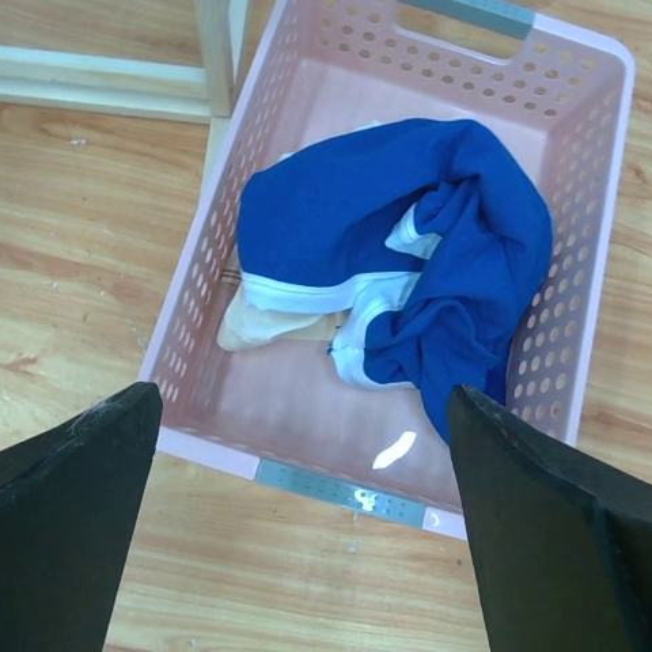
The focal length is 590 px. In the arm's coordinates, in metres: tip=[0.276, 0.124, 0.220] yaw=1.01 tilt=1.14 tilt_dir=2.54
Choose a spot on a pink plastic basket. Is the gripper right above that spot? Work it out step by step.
Pink plastic basket: pixel (265, 417)
Going straight down, the gripper lands at: (282, 447)
Gap right in the picture ~ -0.011 m
Gap up in the picture ~ 0.017 m
Picture right, in the arm's axes = (cos(yaw), sin(yaw)) = (cos(1.01), sin(1.01)) = (0.532, 0.847)
Picture up, in the arm's axes = (-sin(yaw), cos(yaw)) = (-0.847, 0.532)
Move = gap right * picture right + gap up * picture up = -0.011 * (0.532, 0.847) + 0.017 * (-0.847, 0.532) = (-0.020, 0.000) m
New position = tip + move = (0.276, 0.124) + (-0.020, 0.000) = (0.256, 0.124) m
Length of the move = sqrt((-0.020)**2 + 0.000**2) = 0.02000 m
Lined up (within 0.02 m)? 0.02000 >= 0.02, so no
